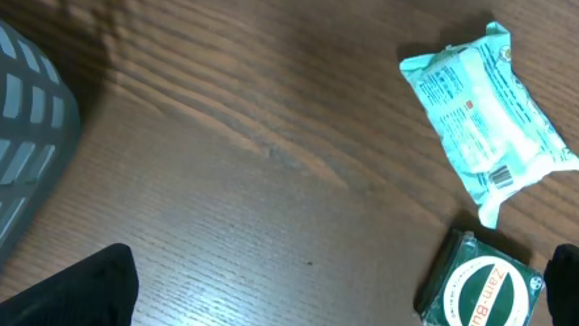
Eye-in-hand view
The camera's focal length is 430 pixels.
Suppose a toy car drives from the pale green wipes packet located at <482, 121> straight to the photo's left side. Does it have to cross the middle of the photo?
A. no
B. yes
B.
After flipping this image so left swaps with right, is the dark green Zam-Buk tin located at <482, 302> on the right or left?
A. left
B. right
A.
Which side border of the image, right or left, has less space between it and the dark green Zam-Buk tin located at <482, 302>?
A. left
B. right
B.
